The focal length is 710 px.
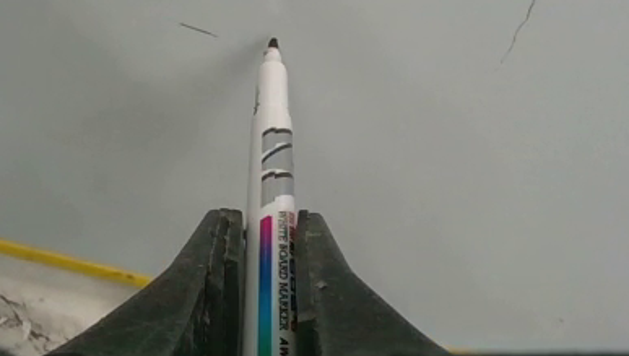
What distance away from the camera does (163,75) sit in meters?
0.206

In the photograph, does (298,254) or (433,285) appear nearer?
(298,254)

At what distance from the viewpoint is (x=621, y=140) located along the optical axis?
0.229 meters

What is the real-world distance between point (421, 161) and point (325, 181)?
0.032 metres

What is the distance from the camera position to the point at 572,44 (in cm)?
20.6

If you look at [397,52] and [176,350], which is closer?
[176,350]

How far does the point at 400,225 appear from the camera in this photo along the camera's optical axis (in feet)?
0.816

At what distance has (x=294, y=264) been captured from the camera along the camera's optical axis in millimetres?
125

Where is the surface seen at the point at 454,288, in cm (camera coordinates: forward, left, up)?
(27.0, -5.3, -4.1)

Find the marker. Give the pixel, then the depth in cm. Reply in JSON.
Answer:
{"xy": [273, 127], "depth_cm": 16.2}

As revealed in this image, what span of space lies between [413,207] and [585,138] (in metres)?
0.060

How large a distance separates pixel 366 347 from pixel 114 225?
17.9cm

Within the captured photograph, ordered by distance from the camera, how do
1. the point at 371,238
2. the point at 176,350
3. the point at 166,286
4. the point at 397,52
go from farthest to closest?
the point at 371,238 → the point at 397,52 → the point at 166,286 → the point at 176,350

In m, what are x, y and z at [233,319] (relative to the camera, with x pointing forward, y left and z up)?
(0.109, 0.013, -0.022)

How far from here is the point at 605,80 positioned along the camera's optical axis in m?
0.214

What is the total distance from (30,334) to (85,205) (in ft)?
0.219

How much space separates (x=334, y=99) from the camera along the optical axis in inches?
8.46

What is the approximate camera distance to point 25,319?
0.879 feet
